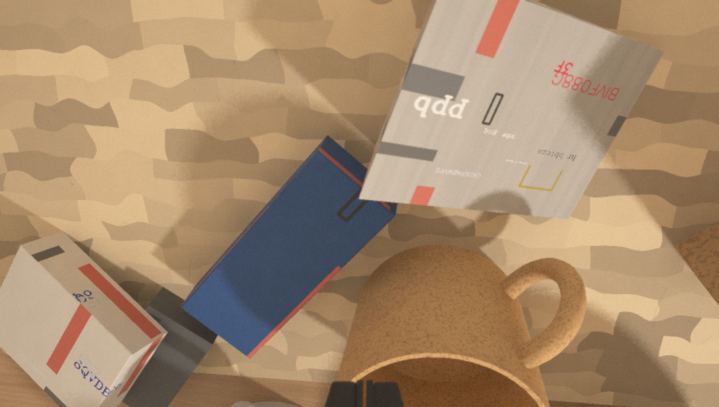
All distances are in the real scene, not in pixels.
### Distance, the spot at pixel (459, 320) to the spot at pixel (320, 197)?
0.085 meters.

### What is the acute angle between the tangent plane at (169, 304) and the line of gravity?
0°.

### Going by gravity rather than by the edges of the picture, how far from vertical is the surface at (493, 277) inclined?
2°.

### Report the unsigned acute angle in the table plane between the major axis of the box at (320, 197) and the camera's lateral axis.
50°.

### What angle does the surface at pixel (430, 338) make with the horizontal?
89°.

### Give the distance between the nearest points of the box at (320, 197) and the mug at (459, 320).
0.019 meters.

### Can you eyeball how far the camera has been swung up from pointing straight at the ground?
25°.

